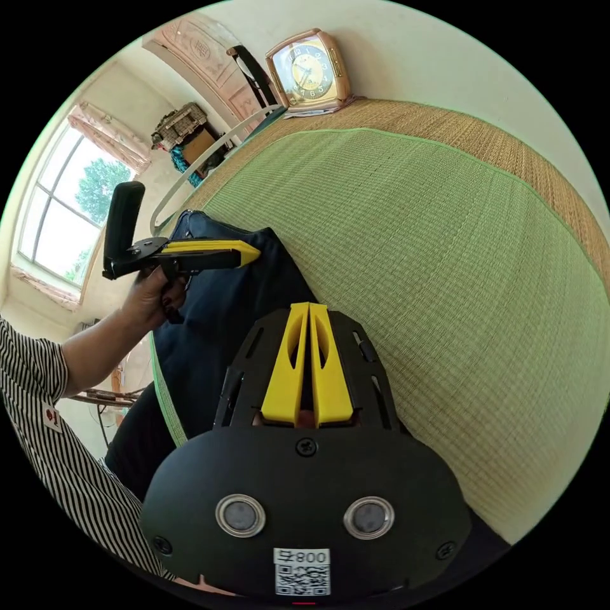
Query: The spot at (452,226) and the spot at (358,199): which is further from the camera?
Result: Farther: the spot at (358,199)
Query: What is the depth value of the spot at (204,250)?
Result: That's 0.170 m.
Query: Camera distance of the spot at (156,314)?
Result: It's 0.183 m away.
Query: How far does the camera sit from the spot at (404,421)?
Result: It's about 0.126 m away.
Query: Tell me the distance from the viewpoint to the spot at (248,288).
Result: Its depth is about 0.223 m.
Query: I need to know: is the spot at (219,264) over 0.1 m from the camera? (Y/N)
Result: Y
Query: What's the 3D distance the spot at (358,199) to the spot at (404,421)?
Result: Just about 0.266 m.
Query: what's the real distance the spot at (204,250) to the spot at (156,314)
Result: Just about 0.111 m.
